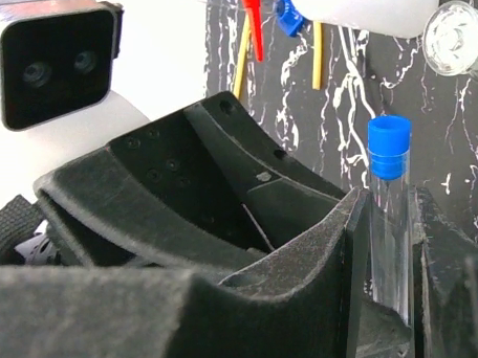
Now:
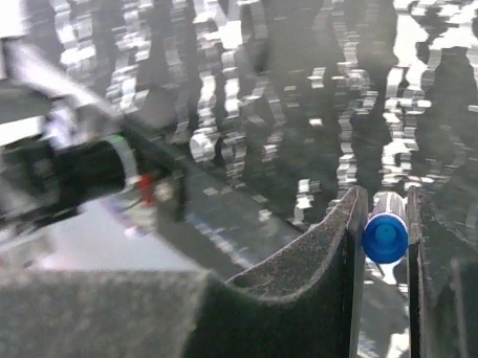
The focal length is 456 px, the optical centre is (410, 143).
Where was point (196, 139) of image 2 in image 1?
hidden
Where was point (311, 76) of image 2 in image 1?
[445, 182]
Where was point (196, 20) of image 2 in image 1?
[340, 147]
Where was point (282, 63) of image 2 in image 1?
[416, 174]
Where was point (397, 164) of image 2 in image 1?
out of view
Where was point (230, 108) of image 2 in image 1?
hidden
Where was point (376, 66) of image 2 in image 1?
out of view
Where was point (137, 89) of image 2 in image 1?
hidden
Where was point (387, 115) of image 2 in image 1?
out of view
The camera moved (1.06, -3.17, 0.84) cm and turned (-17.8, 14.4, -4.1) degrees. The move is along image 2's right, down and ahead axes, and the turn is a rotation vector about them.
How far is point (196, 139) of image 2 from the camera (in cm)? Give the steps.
In image 1: hidden, so can't triangulate
Depth: about 43.5 cm
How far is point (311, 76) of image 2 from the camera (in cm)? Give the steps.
In image 1: (445, 182)
Lens distortion: small
Without the rotation = (445, 182) rotated by (17.8, -14.4, 4.1) degrees = (330, 36)
Shift in y = 36 - 76 = -40 px
Pixels from centre = 36 - 143 = -107 px
Depth = (focal length * move down - pixels from centre * move ahead) / shift = (456 * (-3.17) - (-107) * 0.84) / (-40) = (-1445.52 - (-89.88)) / (-40) = -1355.64 / (-40) = 33.9 cm
